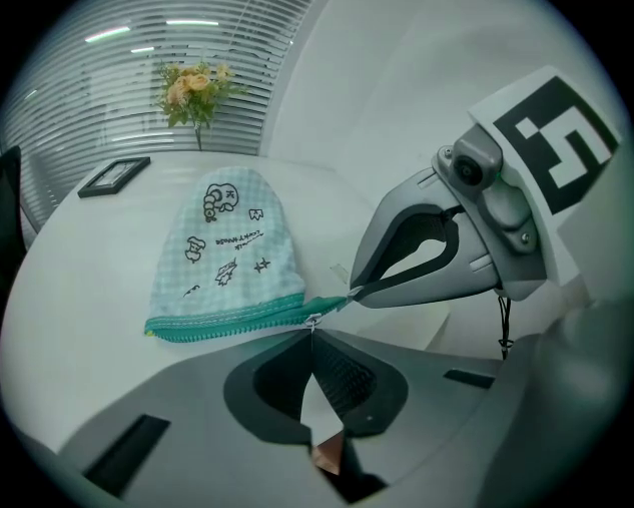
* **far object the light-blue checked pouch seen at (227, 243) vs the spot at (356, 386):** The light-blue checked pouch seen at (227, 243)
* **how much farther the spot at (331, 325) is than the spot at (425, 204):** 6 centimetres
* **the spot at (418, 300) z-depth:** 8 centimetres
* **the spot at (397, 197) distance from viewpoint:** 10 centimetres
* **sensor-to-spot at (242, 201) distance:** 15 centimetres
